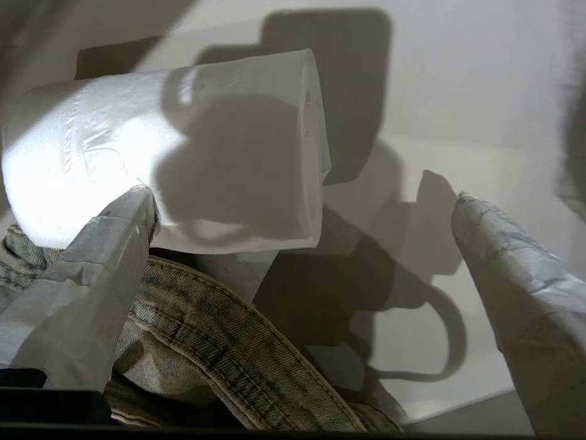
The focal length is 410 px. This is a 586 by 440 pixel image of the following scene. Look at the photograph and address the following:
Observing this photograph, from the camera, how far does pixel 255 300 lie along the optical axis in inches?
7.99

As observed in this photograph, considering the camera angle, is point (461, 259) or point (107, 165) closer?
point (107, 165)

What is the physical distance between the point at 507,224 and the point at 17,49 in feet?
0.621

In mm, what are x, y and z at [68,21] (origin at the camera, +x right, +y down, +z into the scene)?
(-86, -76, 149)

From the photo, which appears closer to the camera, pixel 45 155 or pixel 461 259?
pixel 45 155

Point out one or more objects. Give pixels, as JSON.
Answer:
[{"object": "grey-green denim garment", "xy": [215, 344]}, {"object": "white paper roll", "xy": [128, 149]}]

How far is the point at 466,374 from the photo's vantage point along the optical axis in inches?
8.26

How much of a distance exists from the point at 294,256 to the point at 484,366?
0.111 metres

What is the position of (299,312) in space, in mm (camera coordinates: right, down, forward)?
(3, 46, 204)

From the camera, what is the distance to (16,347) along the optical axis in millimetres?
76

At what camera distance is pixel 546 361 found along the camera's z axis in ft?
0.310

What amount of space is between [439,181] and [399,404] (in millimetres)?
133

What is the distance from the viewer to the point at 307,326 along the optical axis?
8.15 inches

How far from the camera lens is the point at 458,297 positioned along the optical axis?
18.8cm

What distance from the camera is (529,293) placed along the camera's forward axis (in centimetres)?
10.1

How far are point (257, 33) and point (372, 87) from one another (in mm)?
45

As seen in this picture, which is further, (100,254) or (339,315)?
(339,315)

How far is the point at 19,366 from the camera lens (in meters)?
0.073
